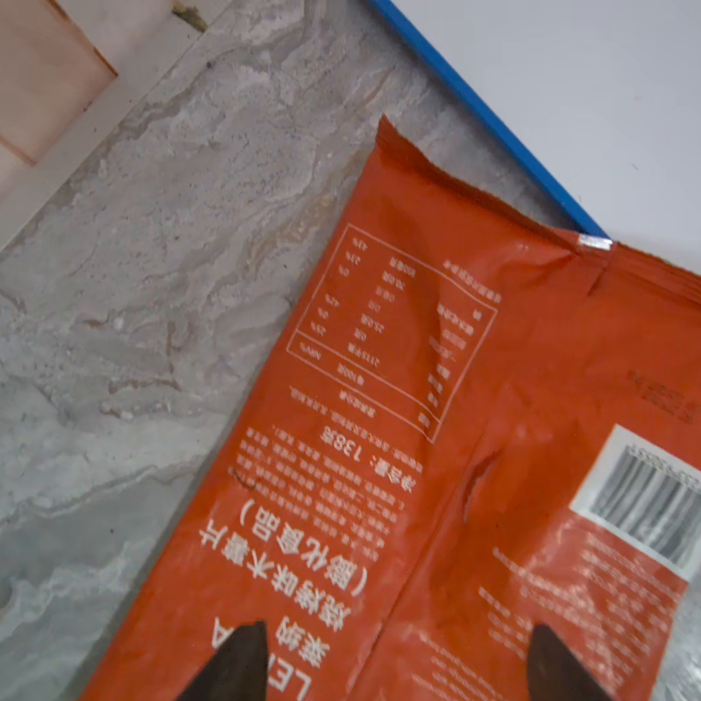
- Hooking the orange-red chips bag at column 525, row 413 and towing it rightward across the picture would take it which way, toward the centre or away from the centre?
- away from the centre
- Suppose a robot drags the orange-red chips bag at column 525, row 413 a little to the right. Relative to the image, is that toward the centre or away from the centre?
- away from the centre
